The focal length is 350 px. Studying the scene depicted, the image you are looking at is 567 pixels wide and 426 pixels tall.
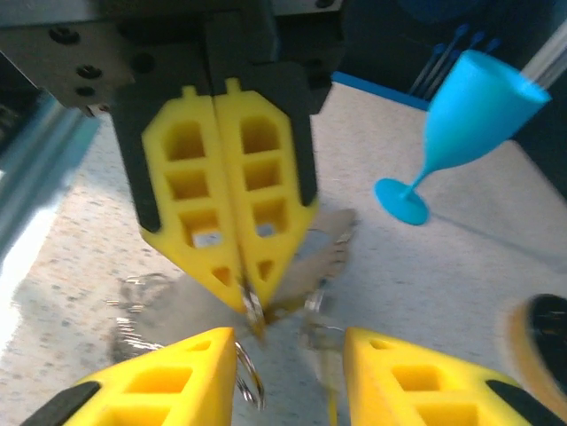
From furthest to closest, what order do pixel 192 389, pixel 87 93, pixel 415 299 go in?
pixel 415 299, pixel 87 93, pixel 192 389

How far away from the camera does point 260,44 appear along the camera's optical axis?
0.092 metres

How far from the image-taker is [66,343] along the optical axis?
0.201 metres

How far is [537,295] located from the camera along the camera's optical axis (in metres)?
0.355

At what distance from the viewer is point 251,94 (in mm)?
93

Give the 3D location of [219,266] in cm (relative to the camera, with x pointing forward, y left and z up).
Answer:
(9.7, 1.8, -1.4)

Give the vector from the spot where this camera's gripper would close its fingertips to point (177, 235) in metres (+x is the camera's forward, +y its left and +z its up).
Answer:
(0.001, 0.030, 0.029)

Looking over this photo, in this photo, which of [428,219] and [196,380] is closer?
[196,380]

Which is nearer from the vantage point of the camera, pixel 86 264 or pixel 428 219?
pixel 86 264

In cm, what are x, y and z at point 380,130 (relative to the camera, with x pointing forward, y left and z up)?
(52.9, -14.6, 13.1)

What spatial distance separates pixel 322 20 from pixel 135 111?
0.071 m

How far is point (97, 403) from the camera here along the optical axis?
5.8 centimetres

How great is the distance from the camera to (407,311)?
30.7cm

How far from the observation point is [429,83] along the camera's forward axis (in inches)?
27.11

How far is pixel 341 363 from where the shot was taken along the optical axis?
252 mm

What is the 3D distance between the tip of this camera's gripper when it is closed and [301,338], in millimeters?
172

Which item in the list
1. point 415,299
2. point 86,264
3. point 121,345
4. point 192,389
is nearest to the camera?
point 192,389

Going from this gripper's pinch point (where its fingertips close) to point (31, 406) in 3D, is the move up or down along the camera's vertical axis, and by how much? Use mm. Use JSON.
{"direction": "down", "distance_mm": 63}

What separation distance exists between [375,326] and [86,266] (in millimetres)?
223

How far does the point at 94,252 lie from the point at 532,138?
2.549 feet

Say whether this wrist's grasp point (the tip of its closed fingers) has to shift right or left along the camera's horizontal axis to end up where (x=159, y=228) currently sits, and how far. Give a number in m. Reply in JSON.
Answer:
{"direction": "left", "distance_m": 0.035}

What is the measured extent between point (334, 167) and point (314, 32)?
0.304m

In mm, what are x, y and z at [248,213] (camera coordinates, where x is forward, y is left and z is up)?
(97, 10, 1)

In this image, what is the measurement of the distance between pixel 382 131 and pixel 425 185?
0.116 metres

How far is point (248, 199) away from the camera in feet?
0.316

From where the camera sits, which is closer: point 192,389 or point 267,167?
point 192,389
